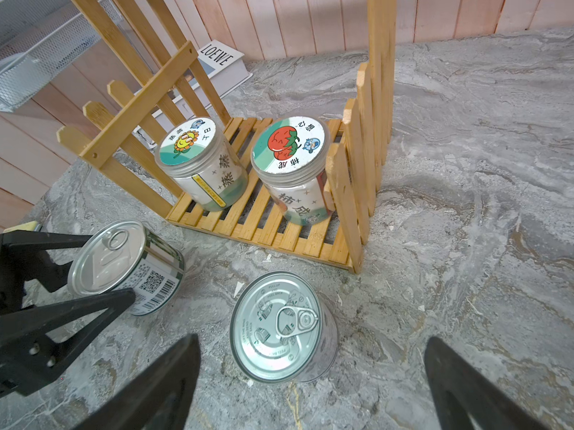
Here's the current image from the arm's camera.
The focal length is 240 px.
Give the lateral move that would center the gripper on the tomato jar at (290, 149).
2.3cm to the left
how far up or down should you move the gripper, in its own frame, to line up on the tomato jar at (290, 149)?
3.3cm up
What's the depth to the tomato jar at (290, 149)?
23.8cm
